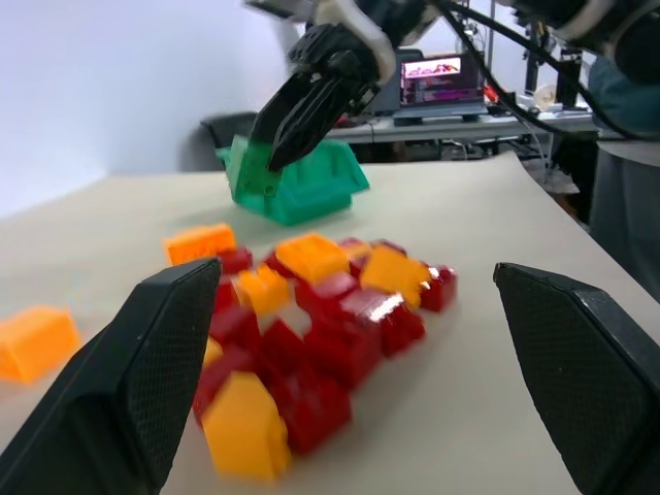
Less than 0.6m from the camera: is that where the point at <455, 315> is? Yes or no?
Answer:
yes
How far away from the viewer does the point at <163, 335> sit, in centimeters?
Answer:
6.8
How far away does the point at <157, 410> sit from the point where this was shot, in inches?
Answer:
2.6
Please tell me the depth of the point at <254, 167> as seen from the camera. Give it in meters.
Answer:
0.303
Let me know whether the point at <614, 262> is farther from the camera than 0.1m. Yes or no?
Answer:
yes
